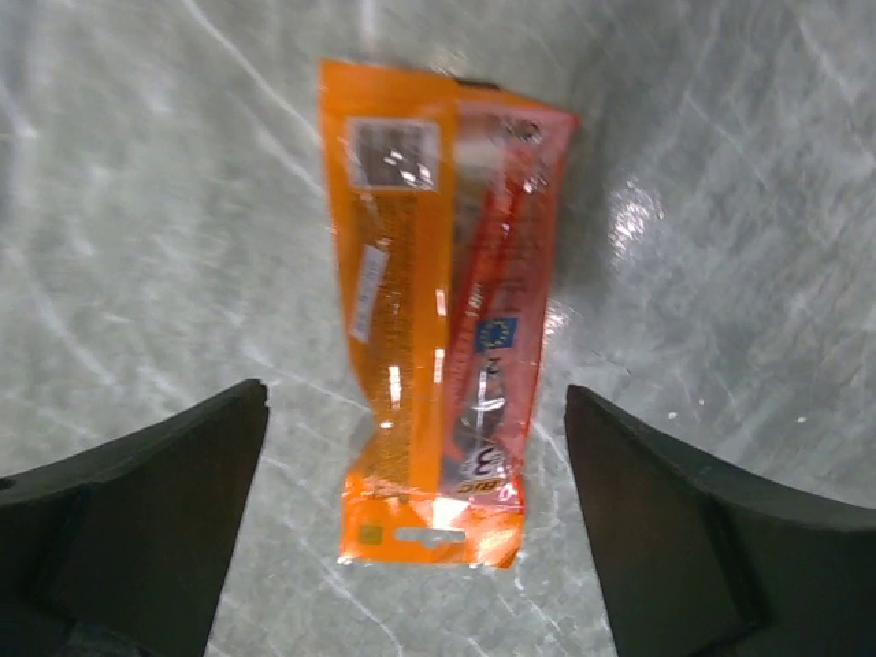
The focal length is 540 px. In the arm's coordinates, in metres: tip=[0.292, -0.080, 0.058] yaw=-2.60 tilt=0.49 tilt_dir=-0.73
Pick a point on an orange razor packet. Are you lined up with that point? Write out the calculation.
Orange razor packet: at (445, 167)
Going straight down, the gripper lands at: (430, 357)
Error right in the image ≈ 0.003 m
Error up in the image ≈ 0.058 m
Image right, in the arm's axes = (cos(yaw), sin(yaw)) = (cos(-2.60), sin(-2.60)) = (-0.857, -0.516)
Image up, in the arm's axes = (-sin(yaw), cos(yaw)) = (0.516, -0.857)
Move = error right · image right + error up · image up = 0.003 · (-0.857, -0.516) + 0.058 · (0.516, -0.857) = (0.027, -0.051) m
Target = tip + move = (0.292, -0.080) + (0.027, -0.051) = (0.319, -0.131) m
Distance to move = √(0.027² + (-0.051)²) = 0.058 m
Lined up (within 0.02 m)? 0.058 ≥ 0.02, so no
